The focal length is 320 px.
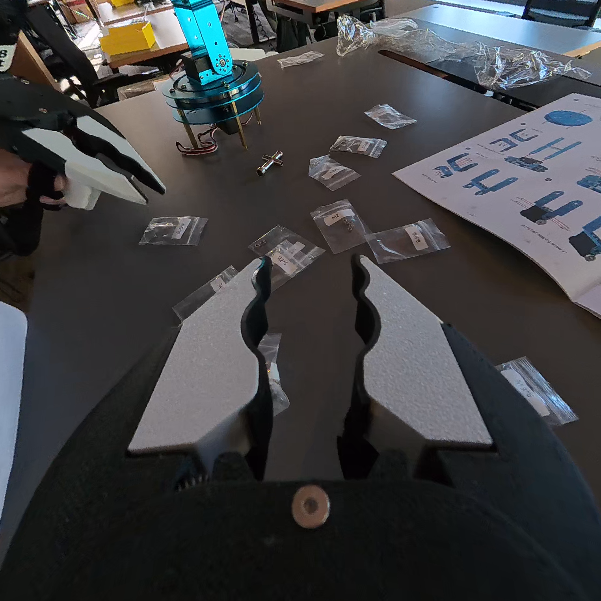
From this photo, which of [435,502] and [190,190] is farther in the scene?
[190,190]

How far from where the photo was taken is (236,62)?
403 millimetres

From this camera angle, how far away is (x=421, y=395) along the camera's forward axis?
72 millimetres

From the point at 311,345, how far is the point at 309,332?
11 mm

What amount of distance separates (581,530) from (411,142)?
0.40 metres

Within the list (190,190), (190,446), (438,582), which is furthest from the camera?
(190,190)

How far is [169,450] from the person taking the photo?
0.07 metres

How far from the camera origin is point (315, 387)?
0.685 ft

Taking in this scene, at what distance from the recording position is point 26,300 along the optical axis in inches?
73.05

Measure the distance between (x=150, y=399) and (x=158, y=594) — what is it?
0.04 meters

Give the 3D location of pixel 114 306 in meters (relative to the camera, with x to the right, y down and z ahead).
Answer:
(-0.159, 0.004, 0.282)

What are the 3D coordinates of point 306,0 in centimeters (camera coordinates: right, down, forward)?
(5.2, -221.5, 223.9)

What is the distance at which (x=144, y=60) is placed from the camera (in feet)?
6.68

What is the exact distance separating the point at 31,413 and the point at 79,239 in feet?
0.63

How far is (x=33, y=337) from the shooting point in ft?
0.90

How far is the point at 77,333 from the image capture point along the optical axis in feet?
0.89

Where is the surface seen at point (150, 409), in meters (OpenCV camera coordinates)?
(-0.033, 0.024, 0.073)

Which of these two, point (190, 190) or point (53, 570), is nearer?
point (53, 570)

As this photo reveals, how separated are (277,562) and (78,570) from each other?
0.090 feet

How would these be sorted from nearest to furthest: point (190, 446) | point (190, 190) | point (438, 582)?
point (438, 582), point (190, 446), point (190, 190)

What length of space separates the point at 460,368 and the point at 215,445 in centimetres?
6.0

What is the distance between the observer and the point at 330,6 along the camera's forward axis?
2.12 metres
